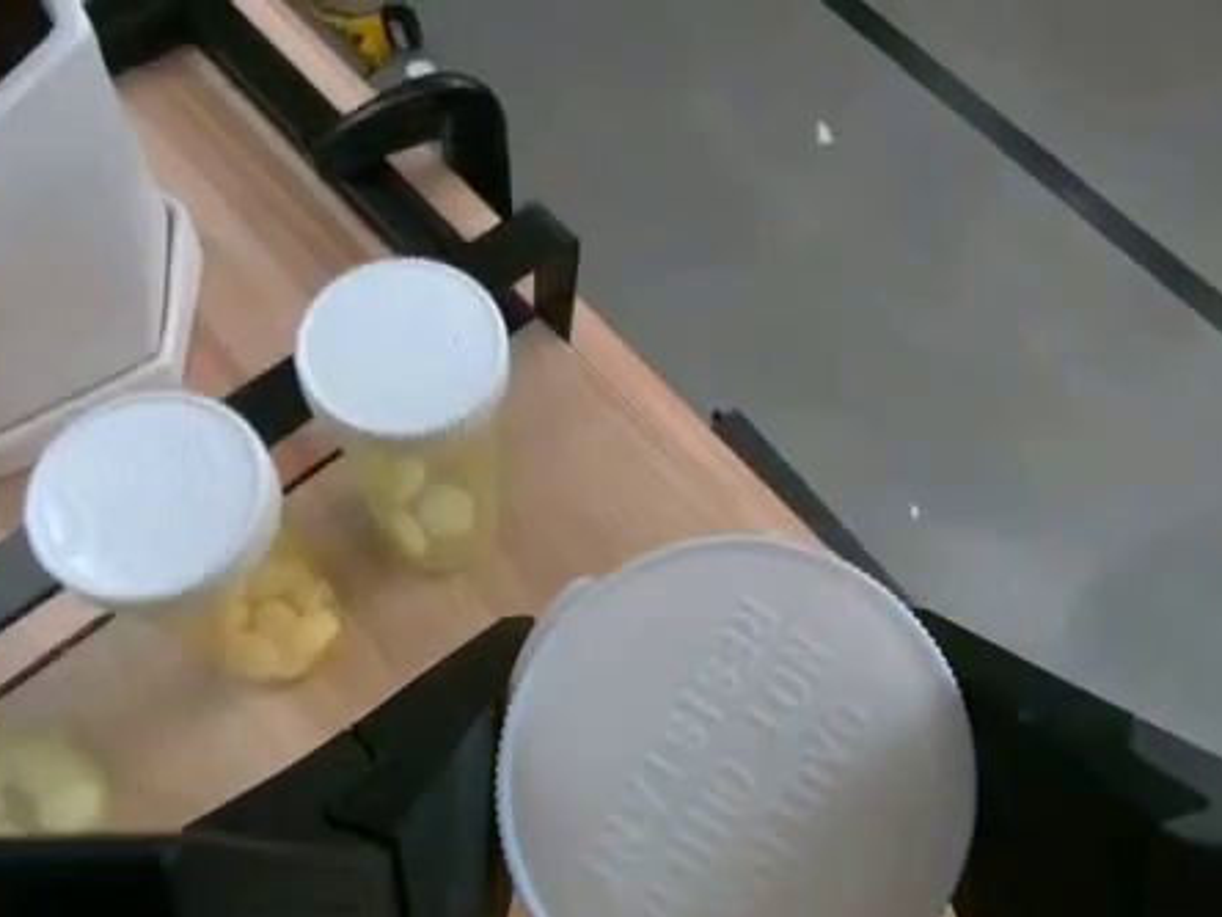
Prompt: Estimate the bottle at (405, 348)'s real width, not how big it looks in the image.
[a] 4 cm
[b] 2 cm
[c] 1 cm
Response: b

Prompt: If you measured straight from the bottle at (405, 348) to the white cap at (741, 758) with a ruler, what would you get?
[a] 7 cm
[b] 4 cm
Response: a

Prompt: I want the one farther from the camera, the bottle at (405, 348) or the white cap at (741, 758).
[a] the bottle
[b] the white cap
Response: a

